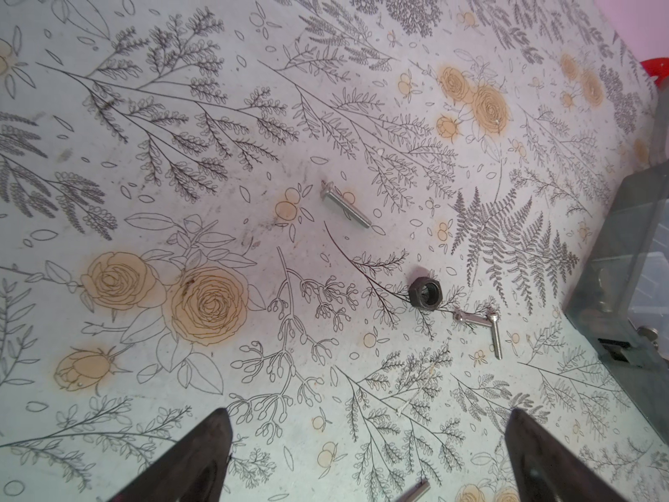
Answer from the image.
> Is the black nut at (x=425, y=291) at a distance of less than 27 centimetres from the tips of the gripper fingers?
Yes.
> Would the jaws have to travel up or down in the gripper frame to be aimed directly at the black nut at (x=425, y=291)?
down
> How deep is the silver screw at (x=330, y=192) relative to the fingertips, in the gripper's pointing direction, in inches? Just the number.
4.5
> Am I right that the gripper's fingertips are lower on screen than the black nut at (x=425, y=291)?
Yes.
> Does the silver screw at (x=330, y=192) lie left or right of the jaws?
left
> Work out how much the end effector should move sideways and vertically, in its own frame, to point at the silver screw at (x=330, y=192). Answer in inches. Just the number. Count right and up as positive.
-1.1, 1.7
